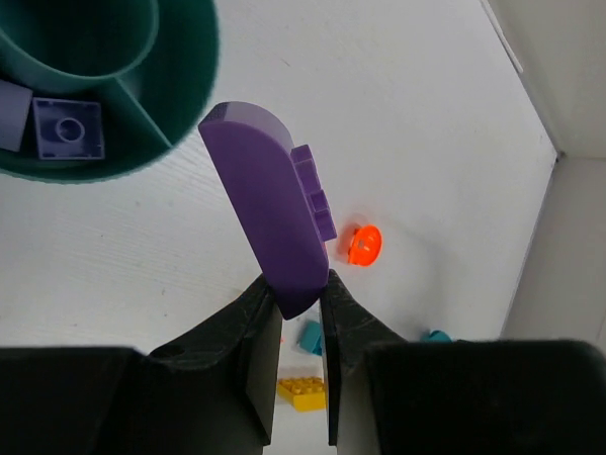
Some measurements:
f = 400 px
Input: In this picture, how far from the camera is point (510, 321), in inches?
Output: Depth: 33.2 in.
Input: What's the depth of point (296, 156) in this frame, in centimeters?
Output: About 10.8 cm.
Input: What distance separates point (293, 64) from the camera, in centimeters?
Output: The camera is 36.4 cm from point (293, 64).
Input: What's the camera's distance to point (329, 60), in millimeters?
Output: It's 390 mm away.
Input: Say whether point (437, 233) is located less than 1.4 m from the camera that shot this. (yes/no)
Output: Yes.
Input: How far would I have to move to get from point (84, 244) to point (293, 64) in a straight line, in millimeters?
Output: approx 233 mm
